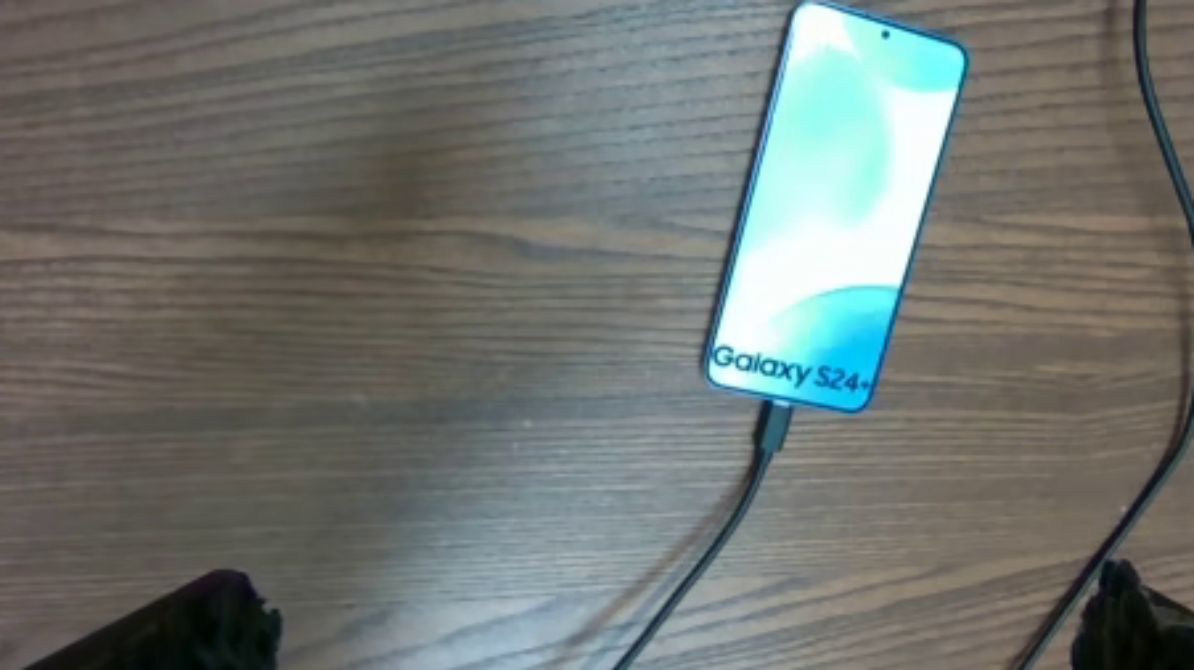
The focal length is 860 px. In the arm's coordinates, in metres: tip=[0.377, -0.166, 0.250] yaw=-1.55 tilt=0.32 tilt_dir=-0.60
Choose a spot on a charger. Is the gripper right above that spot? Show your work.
Charger: pixel (769, 427)
Spot straight below the gripper: (558, 275)
Error right in the picture ~ 0.087 m
Error up in the picture ~ -0.066 m
Picture right, in the arm's axes = (cos(yaw), sin(yaw)) = (cos(-1.55), sin(-1.55)) = (0.021, -1.000)
Picture up, in the arm's axes = (-sin(yaw), cos(yaw)) = (1.000, 0.021)
Move = error right * picture right + error up * picture up = 0.087 * (0.021, -1.000) + (-0.066) * (1.000, 0.021) = (-0.064, -0.088) m
Goal = tip + move = (0.377, -0.166) + (-0.064, -0.088) = (0.313, -0.254) m
Distance to move = sqrt((-0.064)**2 + (-0.088)**2) = 0.109 m
Lined up (within 0.02 m)? 0.109 >= 0.02, so no
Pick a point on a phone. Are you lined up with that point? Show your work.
Phone: pixel (837, 202)
Spot straight below the gripper: (558, 275)
Error right in the picture ~ 0.112 m
Error up in the picture ~ 0.030 m
Picture right, in the arm's axes = (cos(yaw), sin(yaw)) = (cos(-1.55), sin(-1.55)) = (0.021, -1.000)
Picture up, in the arm's axes = (-sin(yaw), cos(yaw)) = (1.000, 0.021)
Move = error right * picture right + error up * picture up = 0.112 * (0.021, -1.000) + 0.030 * (1.000, 0.021) = (0.032, -0.111) m
Goal = tip + move = (0.377, -0.166) + (0.032, -0.111) = (0.409, -0.277) m
Distance to move = sqrt(0.032**2 + (-0.111)**2) = 0.116 m
Lined up (within 0.02 m)? 0.116 >= 0.02, so no
